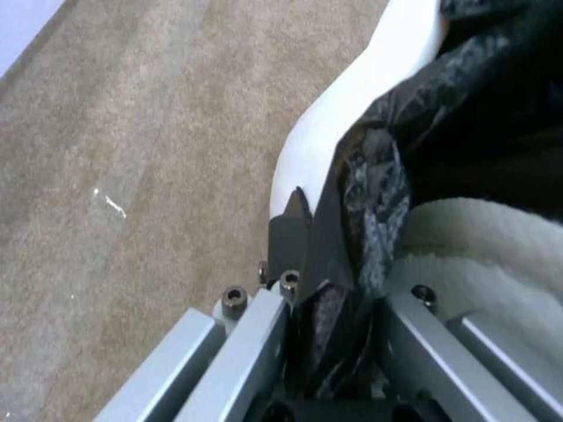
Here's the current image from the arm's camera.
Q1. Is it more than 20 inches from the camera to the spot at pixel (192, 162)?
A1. no

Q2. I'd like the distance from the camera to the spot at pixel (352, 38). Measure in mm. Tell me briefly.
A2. From where the picture was taken, the spot at pixel (352, 38) is about 556 millimetres away.

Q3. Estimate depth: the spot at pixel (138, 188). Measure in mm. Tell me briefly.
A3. Measured from the camera, the spot at pixel (138, 188) is 385 millimetres away.

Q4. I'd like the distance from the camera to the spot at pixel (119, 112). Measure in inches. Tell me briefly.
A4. The z-distance from the camera to the spot at pixel (119, 112) is 17.0 inches.

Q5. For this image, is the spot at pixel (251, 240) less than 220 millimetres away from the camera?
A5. no

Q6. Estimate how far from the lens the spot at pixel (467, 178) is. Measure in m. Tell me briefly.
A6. The distance between the lens and the spot at pixel (467, 178) is 0.096 metres.

